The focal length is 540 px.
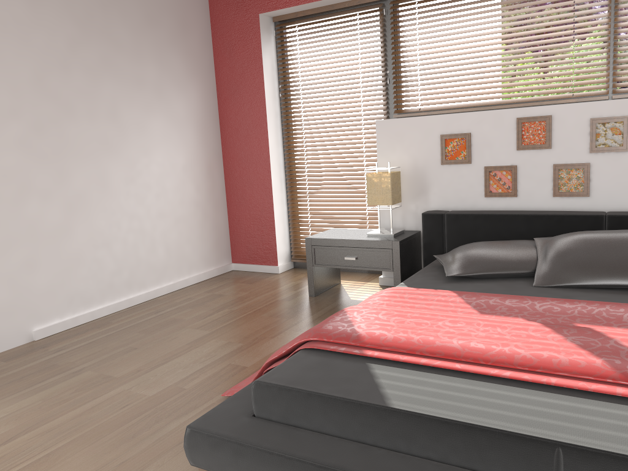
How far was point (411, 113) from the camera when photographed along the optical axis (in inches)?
158

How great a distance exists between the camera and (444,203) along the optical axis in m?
3.70

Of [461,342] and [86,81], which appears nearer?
[461,342]

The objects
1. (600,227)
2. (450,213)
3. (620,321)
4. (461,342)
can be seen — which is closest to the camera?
(461,342)

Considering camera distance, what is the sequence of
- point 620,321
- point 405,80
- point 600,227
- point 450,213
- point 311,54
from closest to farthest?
point 620,321
point 600,227
point 450,213
point 405,80
point 311,54

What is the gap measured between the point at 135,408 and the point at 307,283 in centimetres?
208

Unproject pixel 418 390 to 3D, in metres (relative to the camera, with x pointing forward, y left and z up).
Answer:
(1.63, -0.31, -0.46)

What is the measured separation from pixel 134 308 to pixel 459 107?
2684mm

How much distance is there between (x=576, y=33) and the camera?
11.2ft

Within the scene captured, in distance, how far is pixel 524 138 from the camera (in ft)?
11.1

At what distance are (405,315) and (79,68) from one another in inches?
106

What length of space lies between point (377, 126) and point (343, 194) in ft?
2.45

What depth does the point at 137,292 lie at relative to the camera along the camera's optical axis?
396 centimetres

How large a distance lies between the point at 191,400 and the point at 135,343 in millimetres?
911

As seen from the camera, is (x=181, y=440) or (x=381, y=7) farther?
(x=381, y=7)

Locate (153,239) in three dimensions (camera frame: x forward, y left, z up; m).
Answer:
(4.07, 1.20, -0.03)

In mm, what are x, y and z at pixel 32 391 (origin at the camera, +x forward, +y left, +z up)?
(2548, 1320, -731)

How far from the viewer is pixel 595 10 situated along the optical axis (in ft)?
10.8

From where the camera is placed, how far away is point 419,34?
3.85 m

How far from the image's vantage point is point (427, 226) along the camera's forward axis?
359cm

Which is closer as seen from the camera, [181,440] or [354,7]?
[181,440]

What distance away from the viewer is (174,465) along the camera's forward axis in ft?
6.13

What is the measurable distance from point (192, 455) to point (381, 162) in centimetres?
261
